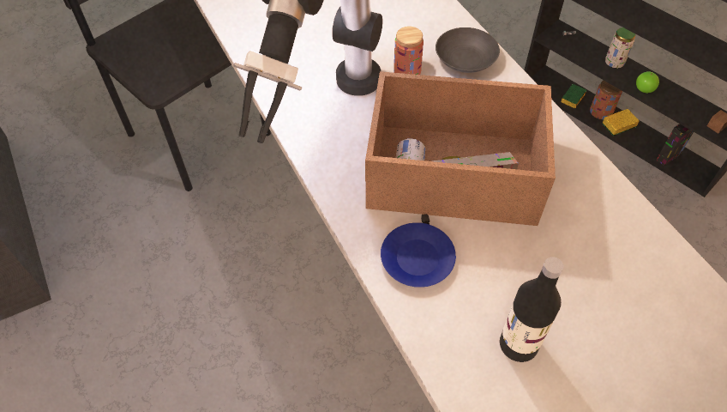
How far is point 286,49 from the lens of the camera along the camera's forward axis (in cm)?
118.0

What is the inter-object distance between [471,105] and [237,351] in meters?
1.098

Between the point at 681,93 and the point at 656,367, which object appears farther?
the point at 681,93

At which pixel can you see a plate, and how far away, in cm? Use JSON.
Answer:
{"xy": [417, 255], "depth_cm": 140.5}

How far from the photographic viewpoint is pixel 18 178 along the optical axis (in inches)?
98.13

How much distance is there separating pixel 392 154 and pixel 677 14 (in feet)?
6.962

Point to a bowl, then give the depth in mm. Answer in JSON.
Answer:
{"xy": [467, 49], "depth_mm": 1777}

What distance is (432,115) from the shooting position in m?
1.566

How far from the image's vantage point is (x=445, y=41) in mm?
1767

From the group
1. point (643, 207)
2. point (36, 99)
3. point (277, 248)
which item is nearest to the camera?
point (643, 207)

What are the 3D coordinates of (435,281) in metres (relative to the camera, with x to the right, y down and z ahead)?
(0.147, 0.154, 1.355)

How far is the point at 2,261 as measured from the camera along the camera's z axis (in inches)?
76.98

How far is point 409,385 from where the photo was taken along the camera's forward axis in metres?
2.013

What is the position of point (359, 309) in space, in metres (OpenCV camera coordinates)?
(-0.013, 0.338, 2.163)

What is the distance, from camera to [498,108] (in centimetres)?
152.0

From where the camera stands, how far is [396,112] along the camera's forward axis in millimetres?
1575

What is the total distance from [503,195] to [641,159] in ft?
4.545

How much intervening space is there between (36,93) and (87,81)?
0.676 feet

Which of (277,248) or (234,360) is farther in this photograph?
(277,248)
